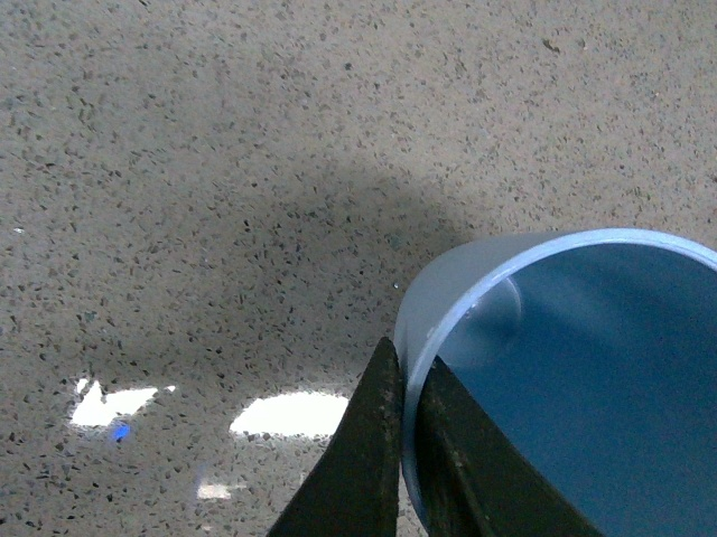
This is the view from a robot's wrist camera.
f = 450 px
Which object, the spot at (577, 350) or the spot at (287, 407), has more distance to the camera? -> It's the spot at (287, 407).
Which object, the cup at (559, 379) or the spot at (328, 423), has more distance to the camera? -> It's the spot at (328, 423).
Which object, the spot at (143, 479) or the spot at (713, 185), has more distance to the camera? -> It's the spot at (713, 185).
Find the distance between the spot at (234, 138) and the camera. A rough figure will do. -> I'd estimate 171 mm.
